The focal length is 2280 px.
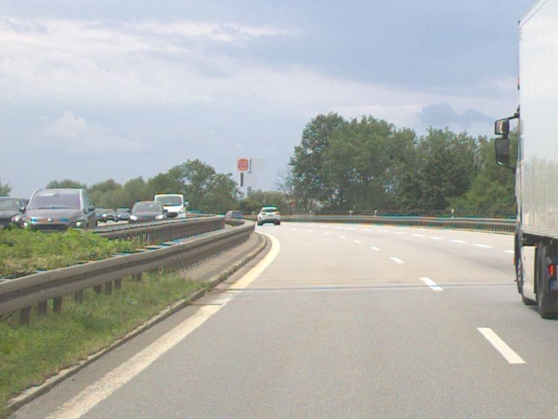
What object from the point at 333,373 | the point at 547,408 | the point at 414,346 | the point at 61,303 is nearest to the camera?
the point at 547,408

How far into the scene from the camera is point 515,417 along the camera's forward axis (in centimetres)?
1679

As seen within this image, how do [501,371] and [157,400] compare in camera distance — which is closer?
[157,400]

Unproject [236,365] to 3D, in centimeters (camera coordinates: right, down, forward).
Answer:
(-42, 154, 2266)

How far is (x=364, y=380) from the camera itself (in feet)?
66.9

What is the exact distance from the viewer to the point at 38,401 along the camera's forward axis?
59.2 feet

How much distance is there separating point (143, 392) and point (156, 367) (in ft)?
9.71

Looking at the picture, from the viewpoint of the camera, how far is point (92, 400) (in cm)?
1899

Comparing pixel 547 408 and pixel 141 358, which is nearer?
pixel 547 408

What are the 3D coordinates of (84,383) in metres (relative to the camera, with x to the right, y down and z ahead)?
(-1.71, 1.52, 20.11)

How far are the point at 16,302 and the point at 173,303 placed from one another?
40.0 feet

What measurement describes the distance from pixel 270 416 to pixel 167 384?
11.6 ft

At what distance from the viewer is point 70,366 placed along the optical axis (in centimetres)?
2103

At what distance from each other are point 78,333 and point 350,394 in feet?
19.0

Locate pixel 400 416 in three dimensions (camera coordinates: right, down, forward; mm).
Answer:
(918, 1546, 17088)

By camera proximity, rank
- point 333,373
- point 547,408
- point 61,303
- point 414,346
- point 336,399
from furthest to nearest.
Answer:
point 414,346
point 61,303
point 333,373
point 336,399
point 547,408

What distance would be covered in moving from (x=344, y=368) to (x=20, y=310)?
3489mm

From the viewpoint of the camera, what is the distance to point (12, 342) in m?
21.7

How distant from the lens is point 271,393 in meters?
19.4

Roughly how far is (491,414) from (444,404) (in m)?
0.84

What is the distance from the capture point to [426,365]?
878 inches

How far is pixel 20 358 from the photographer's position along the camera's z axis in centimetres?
2092

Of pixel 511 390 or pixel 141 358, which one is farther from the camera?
pixel 141 358
